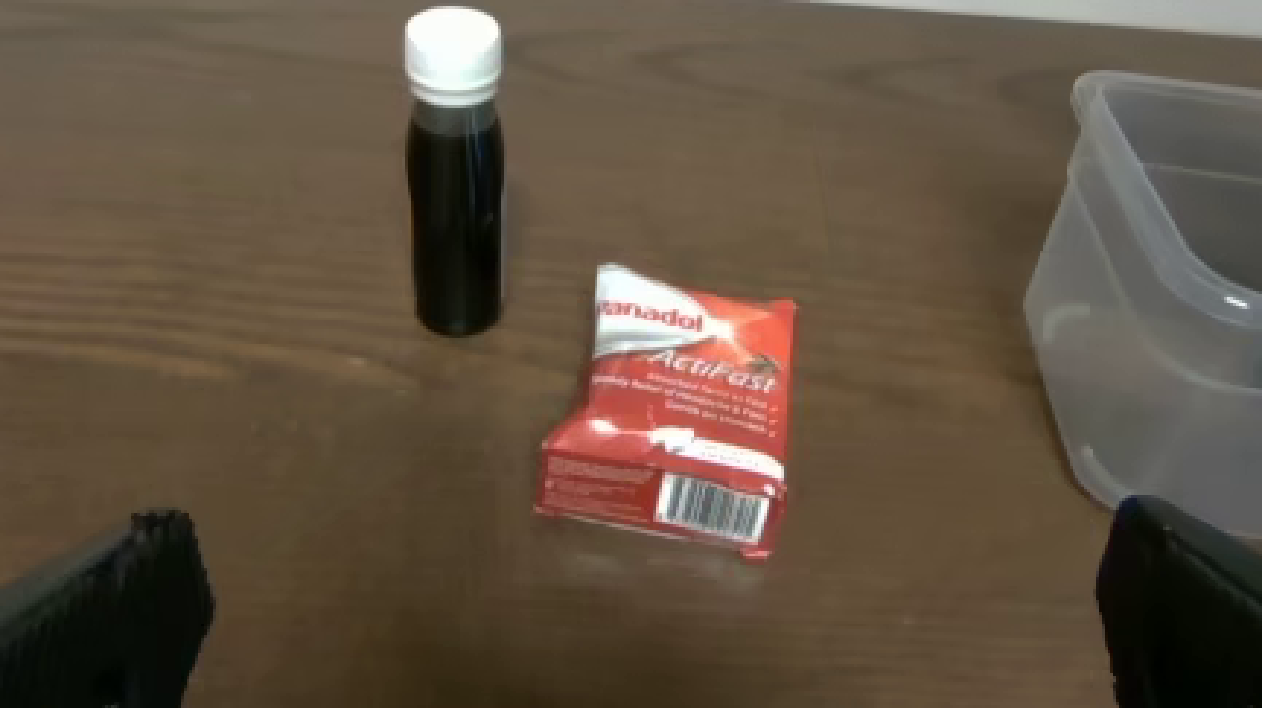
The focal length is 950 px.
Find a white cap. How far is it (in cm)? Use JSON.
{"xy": [453, 53], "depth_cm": 28.7}
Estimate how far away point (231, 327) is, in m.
0.329
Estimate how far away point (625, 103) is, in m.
0.476
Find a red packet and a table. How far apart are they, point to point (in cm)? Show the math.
Red packet: pixel (671, 441), depth ≈ 26.7 cm
Table: pixel (639, 624), depth ≈ 25.9 cm
Gap in the image plane ≈ 5.0 cm
Depth gap = 26.7 − 25.9 = 0.8 cm
Total distance = √(gap in the image plane² + depth gap²) = √(5.0² + 0.8²) = 5.1 cm
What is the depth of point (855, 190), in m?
0.439
